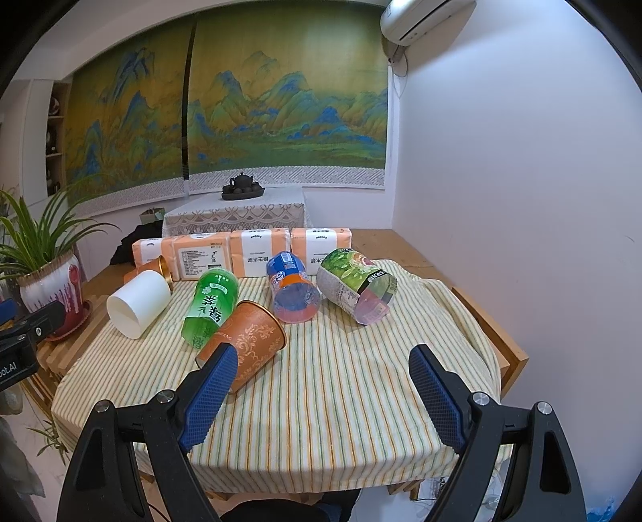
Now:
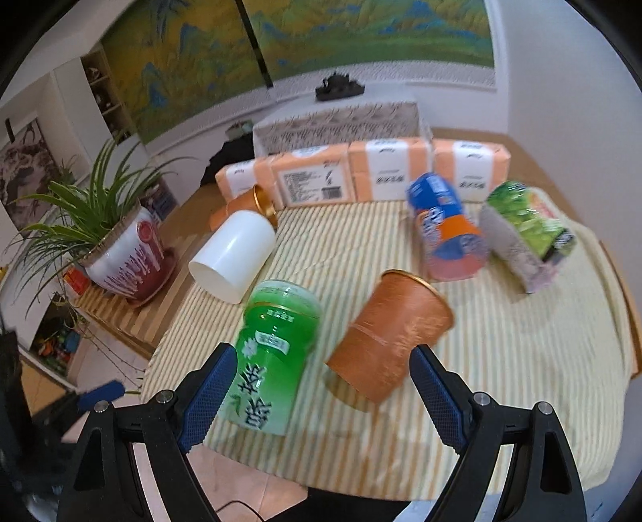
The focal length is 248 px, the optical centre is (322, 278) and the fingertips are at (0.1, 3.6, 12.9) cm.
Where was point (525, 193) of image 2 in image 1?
[350, 253]
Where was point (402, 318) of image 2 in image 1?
[244, 325]
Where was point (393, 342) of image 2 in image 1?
[237, 338]
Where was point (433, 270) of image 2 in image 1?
[280, 314]
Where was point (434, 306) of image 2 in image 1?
[265, 319]
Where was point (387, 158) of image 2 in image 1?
[256, 242]
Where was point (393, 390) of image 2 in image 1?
[246, 384]
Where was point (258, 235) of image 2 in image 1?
[159, 289]
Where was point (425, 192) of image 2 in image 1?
[277, 262]
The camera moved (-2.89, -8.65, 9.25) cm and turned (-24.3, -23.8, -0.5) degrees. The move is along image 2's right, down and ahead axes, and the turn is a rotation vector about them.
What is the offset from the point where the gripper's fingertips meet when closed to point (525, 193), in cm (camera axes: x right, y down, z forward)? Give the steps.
Match in image 1: (350, 253)
Lens distortion: too large to triangulate
Estimated depth ≈ 17.5 cm
Right of the camera ≈ 20.4 cm
Down from the camera ≈ -8.5 cm
From the fingertips = (right, down, depth) - fingertips = (20.4, -8.5, 17.5) - (0.1, 3.6, 12.9) = (20.3, -12.1, 4.6) cm
Between the fingers? no
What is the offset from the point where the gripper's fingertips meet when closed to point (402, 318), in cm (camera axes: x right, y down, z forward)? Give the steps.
Match in image 1: (244, 325)
Lens distortion: small
Corrected for the turn = (244, 325) rotated by (24.3, 23.8, 0.5) degrees = (351, 217)
Parallax in y = 217 - 318 = -101 px
Pixels from centre = 217 - 278 = -61 px
Depth = (focal length * move down - pixels from centre * move ahead) / parallax = (248 * (-8.65) - (-61) * 9.25) / (-101) = (-2145.2 - (-564.25)) / (-101) = -1580.95 / (-101) = 15.7 cm
Right of the camera ≈ 5.3 cm
Down from the camera ≈ 2.7 cm
From the fingertips = (right, down, depth) - fingertips = (5.3, 2.7, 15.7) - (0.1, 3.6, 12.9) = (5.2, -0.9, 2.8) cm
Between the fingers? no
